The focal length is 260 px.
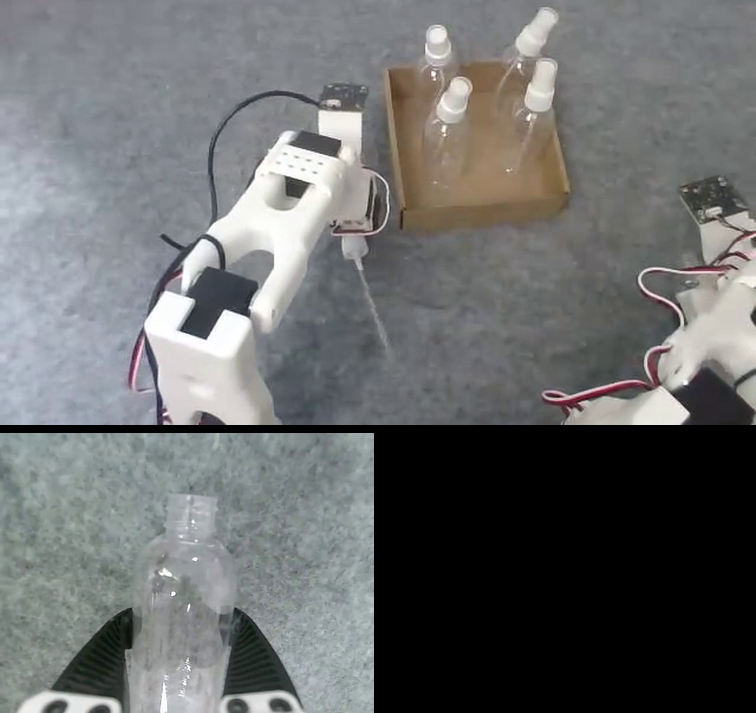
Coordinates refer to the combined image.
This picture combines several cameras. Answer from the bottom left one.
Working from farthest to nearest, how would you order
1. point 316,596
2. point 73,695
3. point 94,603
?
1. point 316,596
2. point 94,603
3. point 73,695

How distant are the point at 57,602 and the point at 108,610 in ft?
0.071

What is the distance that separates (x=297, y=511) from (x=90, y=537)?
9.5cm

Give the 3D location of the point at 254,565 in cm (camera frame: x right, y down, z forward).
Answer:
(3.0, -0.4, 13.0)

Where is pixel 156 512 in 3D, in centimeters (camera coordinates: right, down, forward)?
(-1.6, -2.6, 11.3)

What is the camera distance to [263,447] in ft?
0.370

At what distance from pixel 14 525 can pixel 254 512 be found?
0.101 metres

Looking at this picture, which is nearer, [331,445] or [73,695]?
[73,695]

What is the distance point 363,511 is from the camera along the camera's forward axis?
132 mm

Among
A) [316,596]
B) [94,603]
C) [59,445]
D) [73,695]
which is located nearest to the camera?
[73,695]

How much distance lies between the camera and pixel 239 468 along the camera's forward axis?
0.114m

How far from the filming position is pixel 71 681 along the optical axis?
0.081 meters

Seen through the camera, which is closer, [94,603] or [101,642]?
[101,642]

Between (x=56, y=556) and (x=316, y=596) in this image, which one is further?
(x=316, y=596)

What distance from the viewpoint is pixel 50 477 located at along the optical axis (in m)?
0.102

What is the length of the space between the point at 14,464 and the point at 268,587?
0.122 metres

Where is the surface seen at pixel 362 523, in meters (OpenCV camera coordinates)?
(0.086, -0.026, 0.134)

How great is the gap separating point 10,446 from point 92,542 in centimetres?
4.4

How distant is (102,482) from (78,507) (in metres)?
0.014

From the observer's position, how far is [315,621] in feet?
0.487

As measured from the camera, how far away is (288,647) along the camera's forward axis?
15.1cm

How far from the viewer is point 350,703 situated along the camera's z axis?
0.576 feet

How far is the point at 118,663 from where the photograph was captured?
92mm
